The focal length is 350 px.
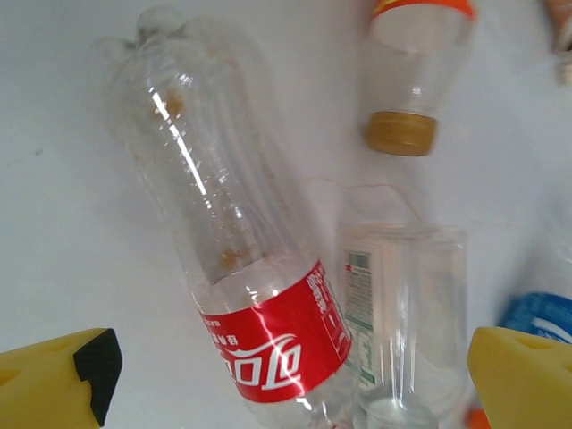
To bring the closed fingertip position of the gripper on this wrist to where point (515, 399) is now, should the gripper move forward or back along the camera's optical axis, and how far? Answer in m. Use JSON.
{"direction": "back", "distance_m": 0.018}

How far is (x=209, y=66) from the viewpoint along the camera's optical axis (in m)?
0.142

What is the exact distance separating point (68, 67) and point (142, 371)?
15.3 cm

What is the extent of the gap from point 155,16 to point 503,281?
30.9 centimetres

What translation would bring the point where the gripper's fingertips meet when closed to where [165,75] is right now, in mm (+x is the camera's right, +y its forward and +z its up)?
(-46, 35, 86)

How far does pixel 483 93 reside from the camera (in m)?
0.273

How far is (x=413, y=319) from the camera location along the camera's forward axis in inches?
7.43

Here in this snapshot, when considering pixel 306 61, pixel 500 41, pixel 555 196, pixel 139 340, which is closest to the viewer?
pixel 139 340

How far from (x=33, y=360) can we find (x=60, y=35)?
15.5cm

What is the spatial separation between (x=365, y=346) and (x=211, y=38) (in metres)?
0.187

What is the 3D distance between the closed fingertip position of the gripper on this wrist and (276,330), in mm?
50

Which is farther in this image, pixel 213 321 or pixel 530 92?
pixel 530 92

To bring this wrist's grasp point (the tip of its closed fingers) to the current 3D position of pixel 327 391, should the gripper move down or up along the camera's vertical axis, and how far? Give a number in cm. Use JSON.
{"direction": "down", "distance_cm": 4.5}

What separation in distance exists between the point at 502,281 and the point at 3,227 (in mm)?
332

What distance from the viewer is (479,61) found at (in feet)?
0.889

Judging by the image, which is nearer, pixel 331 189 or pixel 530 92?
pixel 331 189

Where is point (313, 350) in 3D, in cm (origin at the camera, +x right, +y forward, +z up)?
(1.1, 14.7, -5.7)

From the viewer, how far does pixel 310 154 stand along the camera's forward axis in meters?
0.214

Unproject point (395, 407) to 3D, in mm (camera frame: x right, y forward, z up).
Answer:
(59, 190, -105)

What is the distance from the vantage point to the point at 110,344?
0.297ft

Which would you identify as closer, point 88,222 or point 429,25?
point 88,222

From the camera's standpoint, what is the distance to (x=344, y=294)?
21.0cm

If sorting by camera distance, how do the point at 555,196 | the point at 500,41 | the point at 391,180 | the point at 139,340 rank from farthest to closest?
the point at 555,196 → the point at 500,41 → the point at 391,180 → the point at 139,340

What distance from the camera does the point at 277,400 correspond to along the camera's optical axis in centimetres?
14.9

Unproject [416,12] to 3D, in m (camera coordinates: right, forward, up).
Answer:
(0.070, 0.186, 0.108)

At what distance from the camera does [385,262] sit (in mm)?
184

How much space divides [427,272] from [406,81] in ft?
0.359
